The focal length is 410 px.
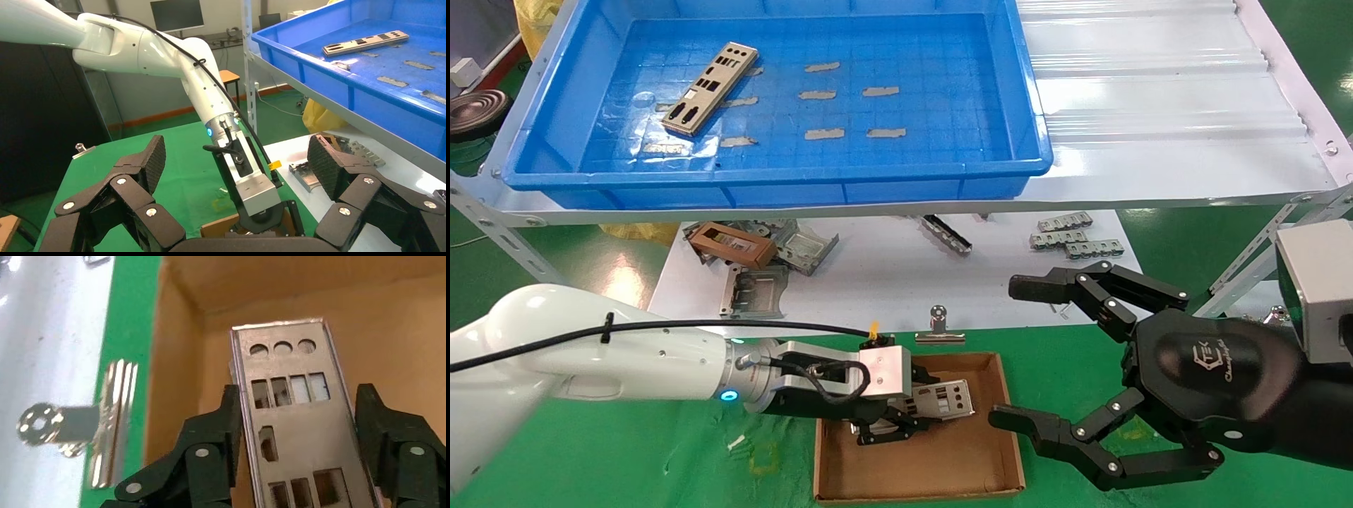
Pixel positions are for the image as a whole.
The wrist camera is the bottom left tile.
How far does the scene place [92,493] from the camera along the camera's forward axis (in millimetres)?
221

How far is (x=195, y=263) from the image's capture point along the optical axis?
21.3 centimetres

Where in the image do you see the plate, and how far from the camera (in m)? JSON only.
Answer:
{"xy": [294, 439], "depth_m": 0.158}

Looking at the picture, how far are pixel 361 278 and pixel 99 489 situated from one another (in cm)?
18.1

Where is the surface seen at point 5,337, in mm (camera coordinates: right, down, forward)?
(-231, -47, 465)

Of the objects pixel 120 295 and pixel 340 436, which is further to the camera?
pixel 120 295

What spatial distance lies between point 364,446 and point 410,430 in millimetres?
21

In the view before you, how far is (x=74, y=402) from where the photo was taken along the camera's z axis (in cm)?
40.4

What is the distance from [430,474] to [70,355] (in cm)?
38.9

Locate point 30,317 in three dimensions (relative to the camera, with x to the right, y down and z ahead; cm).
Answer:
(-20.6, -7.0, 46.6)

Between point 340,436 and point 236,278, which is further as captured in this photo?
point 236,278

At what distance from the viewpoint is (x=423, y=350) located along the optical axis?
0.674 ft

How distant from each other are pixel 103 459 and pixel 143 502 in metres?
0.129

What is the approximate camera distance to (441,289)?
0.701ft

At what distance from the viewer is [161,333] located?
206 mm

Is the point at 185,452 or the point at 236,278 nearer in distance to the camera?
the point at 185,452

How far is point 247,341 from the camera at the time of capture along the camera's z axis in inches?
7.29

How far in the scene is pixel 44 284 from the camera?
480 mm
